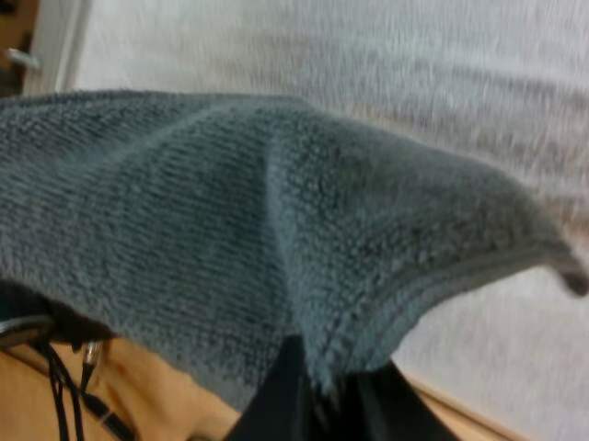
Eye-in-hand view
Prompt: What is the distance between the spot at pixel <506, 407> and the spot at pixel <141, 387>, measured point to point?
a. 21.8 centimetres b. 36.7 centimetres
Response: b. 36.7 centimetres

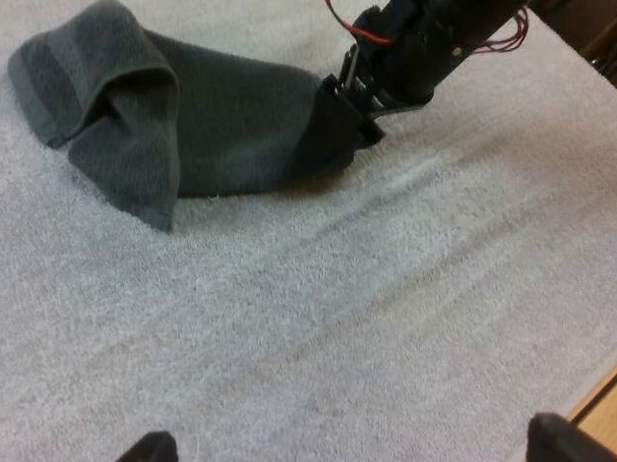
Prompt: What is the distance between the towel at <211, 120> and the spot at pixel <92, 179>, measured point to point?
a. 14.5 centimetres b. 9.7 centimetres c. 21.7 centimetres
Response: b. 9.7 centimetres

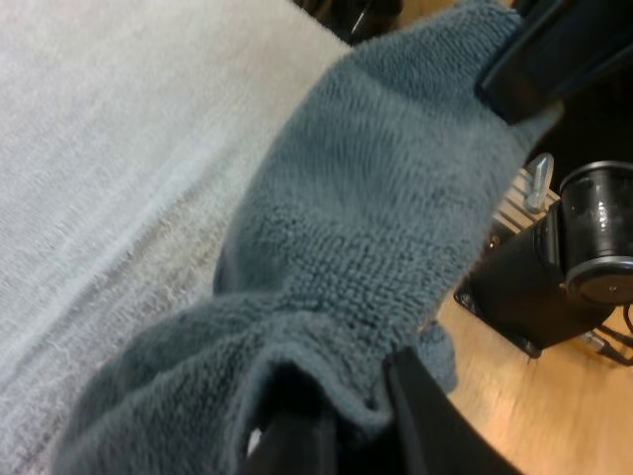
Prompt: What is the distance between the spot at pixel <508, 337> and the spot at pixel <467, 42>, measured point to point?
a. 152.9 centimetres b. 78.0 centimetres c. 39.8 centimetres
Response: c. 39.8 centimetres

